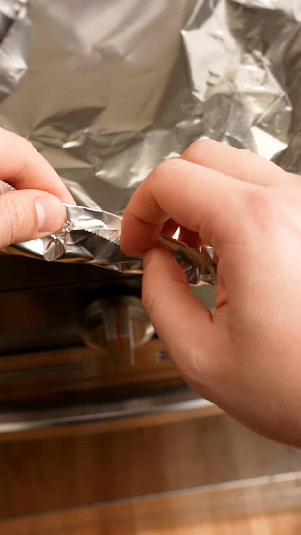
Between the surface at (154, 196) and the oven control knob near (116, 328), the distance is 12 cm.
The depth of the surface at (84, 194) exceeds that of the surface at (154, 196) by 7 cm.
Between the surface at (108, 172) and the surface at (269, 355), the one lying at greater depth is the surface at (108, 172).
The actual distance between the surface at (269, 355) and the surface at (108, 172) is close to 17 cm.
